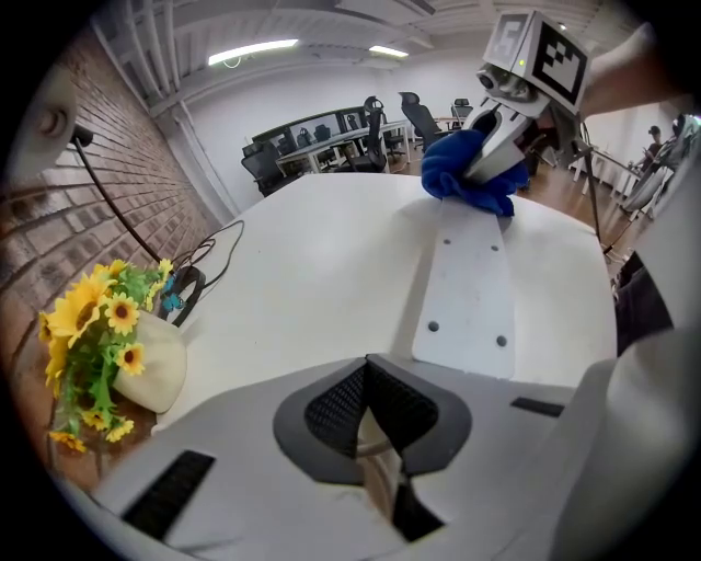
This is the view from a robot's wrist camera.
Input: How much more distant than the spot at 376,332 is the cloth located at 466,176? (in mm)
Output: 26
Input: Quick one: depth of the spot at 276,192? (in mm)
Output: 507
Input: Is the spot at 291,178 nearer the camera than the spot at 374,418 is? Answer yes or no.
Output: no
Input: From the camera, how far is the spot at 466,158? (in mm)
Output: 137
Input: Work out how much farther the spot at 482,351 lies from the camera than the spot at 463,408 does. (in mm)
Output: 42
